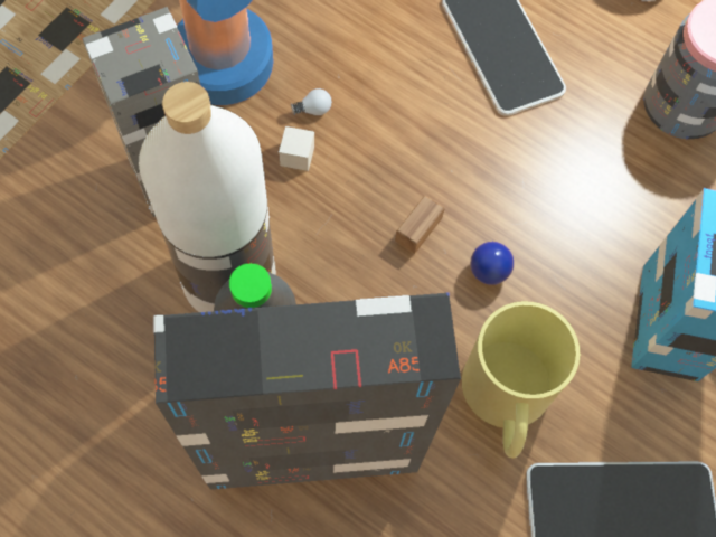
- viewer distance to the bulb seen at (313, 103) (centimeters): 98.0
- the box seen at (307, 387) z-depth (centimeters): 58.8
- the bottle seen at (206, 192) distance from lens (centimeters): 69.2
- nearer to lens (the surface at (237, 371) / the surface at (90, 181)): surface at (237, 371)
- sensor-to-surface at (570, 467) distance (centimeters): 87.1
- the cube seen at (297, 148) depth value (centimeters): 95.5
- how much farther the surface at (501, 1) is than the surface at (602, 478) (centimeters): 18.0
